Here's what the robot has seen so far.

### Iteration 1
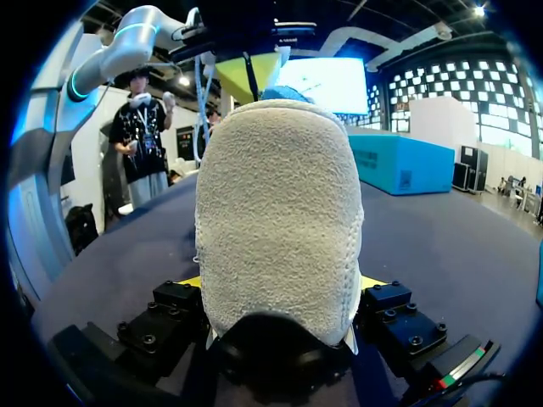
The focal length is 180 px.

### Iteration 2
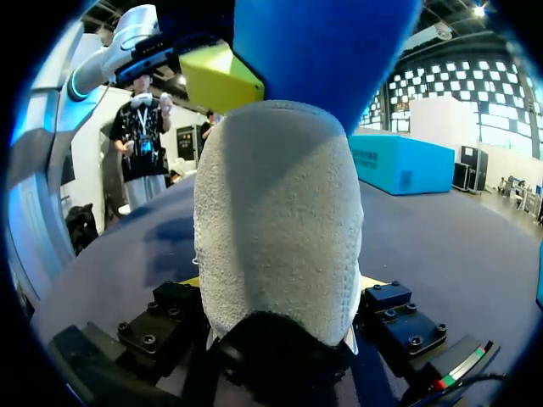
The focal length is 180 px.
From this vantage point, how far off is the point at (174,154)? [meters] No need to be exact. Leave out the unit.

3.9

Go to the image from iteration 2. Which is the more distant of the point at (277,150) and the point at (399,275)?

point at (399,275)

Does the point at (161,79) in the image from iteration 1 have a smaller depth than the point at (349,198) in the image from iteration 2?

No

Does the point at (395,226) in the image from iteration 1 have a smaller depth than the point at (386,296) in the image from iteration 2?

No

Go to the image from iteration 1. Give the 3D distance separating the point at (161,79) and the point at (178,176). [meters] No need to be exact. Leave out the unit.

3.2

